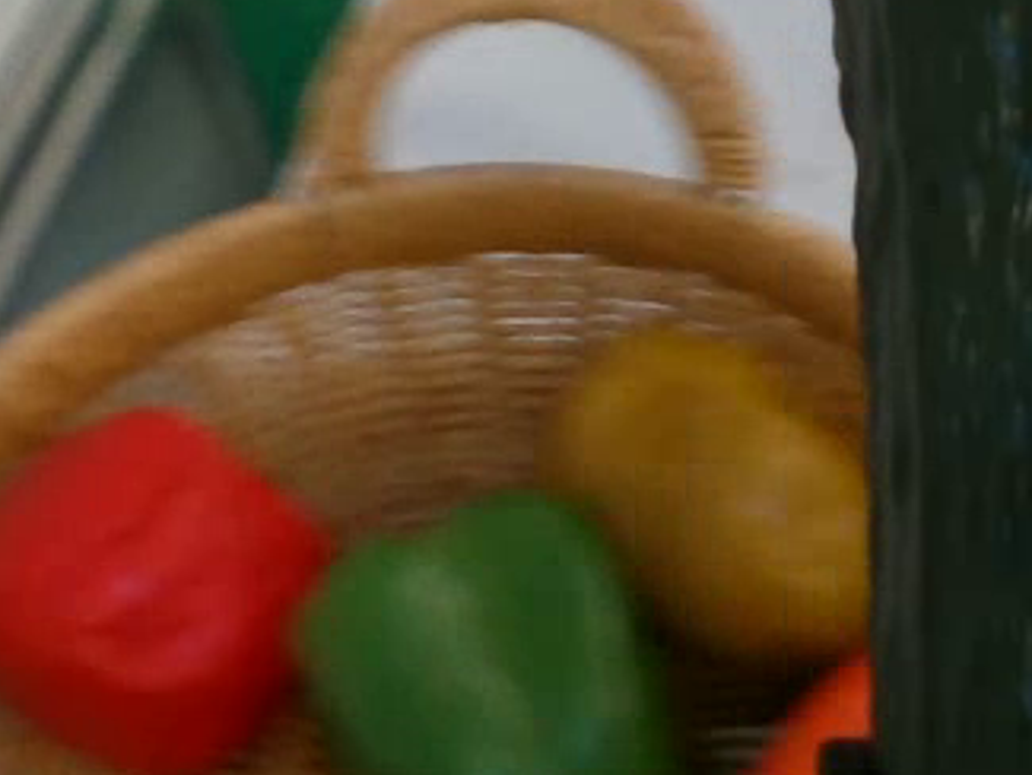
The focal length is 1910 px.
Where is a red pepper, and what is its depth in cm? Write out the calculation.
Location: (138, 570)
Opposite edges: (11, 489), (277, 701)
Size in pixels = √((277 - 11)² + (701 - 489)²) = 340 px
Real size ≈ 7.2 cm
Distance from the camera = focal length · real size / size in pixels = 1910 · 7.2 / 340 = 40.4 cm
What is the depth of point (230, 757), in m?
0.42
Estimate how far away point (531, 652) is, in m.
0.37
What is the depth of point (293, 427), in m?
0.46
